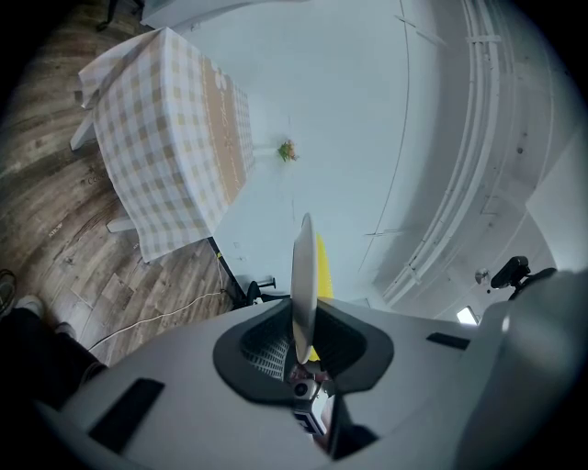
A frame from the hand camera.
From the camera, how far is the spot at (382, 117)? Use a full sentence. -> In camera coordinates, the spot at (382, 117) has a depth of 3.0 ft.
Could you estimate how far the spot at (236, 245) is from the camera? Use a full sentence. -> The camera sees the spot at (236, 245) at a depth of 5.4 ft.
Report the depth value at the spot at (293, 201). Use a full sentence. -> The spot at (293, 201) lies at roughly 4.4 ft from the camera.
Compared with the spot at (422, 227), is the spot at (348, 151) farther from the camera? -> No.
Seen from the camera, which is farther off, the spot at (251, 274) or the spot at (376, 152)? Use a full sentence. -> Given the spot at (251, 274) and the spot at (376, 152), the farther one from the lens is the spot at (251, 274).
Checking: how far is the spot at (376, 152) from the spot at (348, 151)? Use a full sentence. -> The distance from the spot at (376, 152) to the spot at (348, 151) is 0.9 ft.
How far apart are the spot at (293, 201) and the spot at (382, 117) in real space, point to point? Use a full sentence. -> Measured in 3D, the distance from the spot at (293, 201) to the spot at (382, 117) is 3.8 ft.
